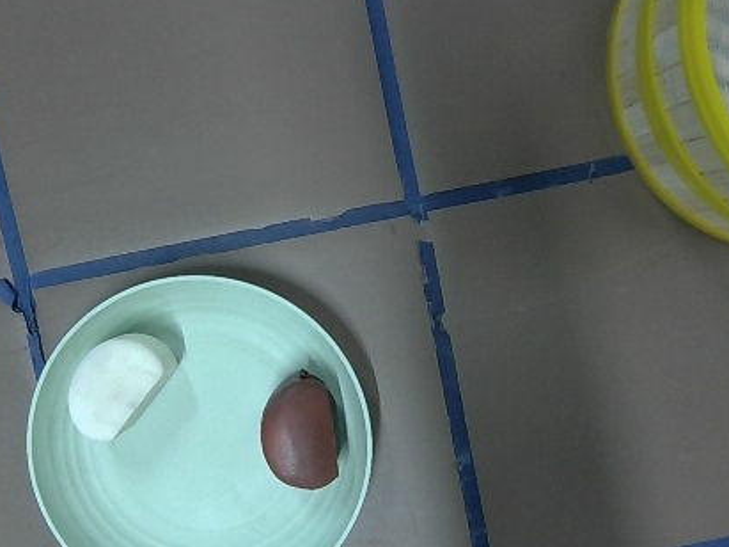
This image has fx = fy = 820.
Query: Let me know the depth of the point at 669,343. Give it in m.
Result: The point at 669,343 sits about 0.493 meters away.
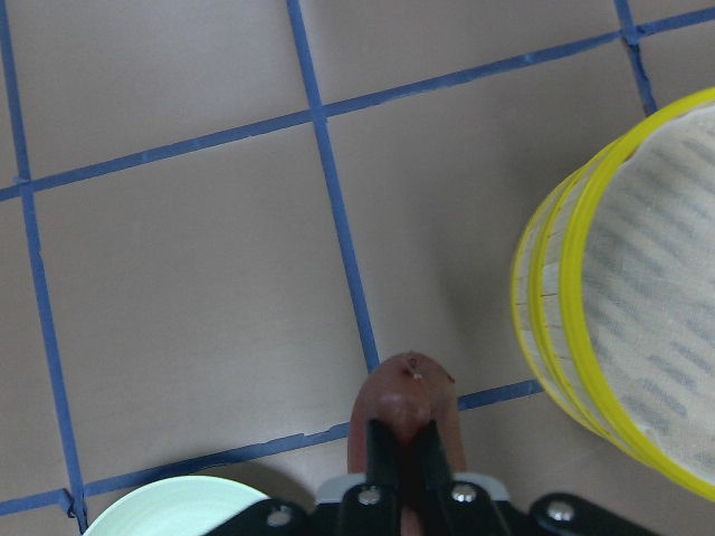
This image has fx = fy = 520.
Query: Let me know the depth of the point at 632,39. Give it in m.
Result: The point at 632,39 sits about 0.393 meters away.
